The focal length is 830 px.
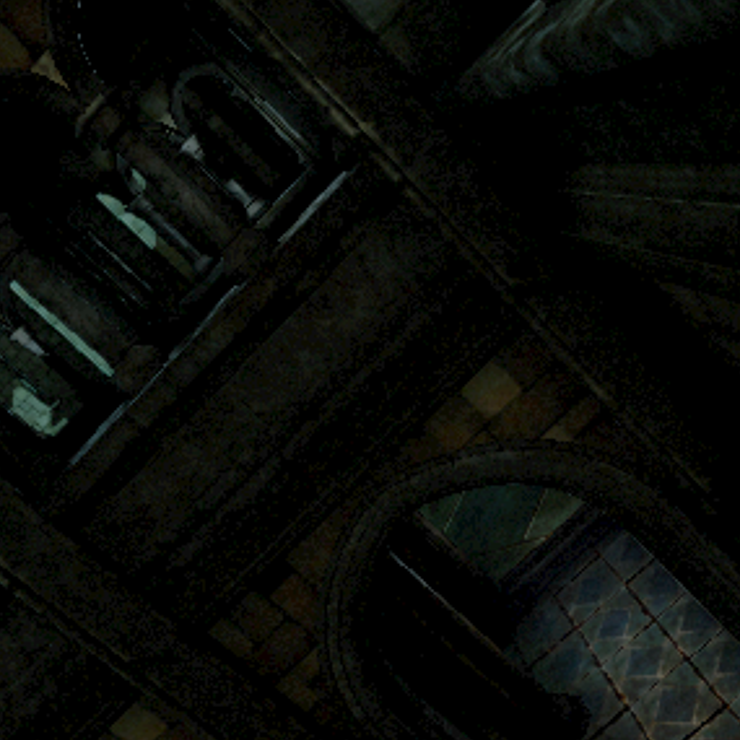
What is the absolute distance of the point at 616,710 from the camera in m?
8.91

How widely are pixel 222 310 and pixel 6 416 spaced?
5.70 feet

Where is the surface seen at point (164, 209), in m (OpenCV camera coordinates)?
(-5.26, -4.04, 21.04)

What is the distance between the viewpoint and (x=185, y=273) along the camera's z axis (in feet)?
68.9

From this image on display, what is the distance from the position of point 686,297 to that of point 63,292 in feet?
11.1

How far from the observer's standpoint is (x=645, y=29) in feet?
7.09

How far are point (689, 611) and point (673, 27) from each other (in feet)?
27.8

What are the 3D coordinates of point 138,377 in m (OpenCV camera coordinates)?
(-1.39, 0.06, 4.87)

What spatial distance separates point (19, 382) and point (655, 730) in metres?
18.3

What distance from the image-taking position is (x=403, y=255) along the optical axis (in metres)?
4.81

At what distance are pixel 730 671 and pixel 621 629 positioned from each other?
1.65m

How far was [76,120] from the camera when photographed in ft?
15.2

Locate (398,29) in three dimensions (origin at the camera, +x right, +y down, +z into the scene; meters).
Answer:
(0.13, -1.66, 4.17)

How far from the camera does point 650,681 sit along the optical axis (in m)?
8.90

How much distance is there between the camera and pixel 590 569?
1103 cm

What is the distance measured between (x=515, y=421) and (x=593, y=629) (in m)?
6.05

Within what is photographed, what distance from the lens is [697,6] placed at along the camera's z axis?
6.21 ft

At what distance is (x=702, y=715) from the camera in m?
8.09
